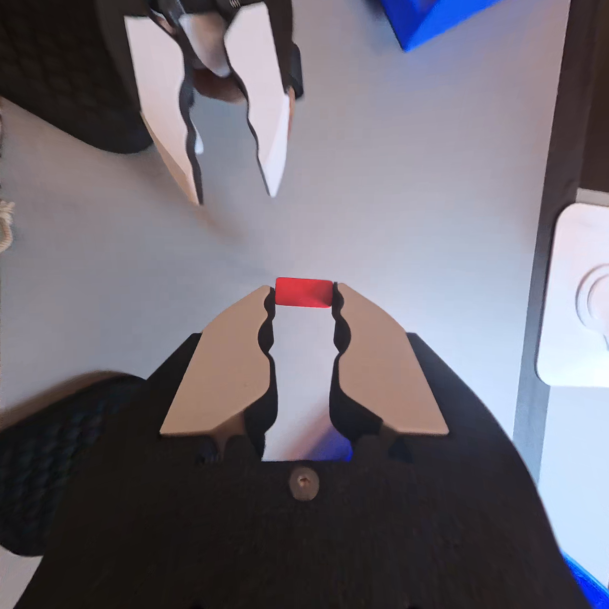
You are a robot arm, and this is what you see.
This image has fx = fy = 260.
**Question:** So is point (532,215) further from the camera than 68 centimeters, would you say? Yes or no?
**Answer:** No.

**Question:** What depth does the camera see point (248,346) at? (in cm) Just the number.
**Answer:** 8.8

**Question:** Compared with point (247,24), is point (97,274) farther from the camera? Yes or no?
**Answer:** Yes.

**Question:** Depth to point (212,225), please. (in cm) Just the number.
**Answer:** 25.6

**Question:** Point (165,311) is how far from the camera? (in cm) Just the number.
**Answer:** 25.6

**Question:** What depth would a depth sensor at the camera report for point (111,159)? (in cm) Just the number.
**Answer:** 23.9

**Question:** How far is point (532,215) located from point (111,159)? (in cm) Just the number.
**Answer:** 46.0

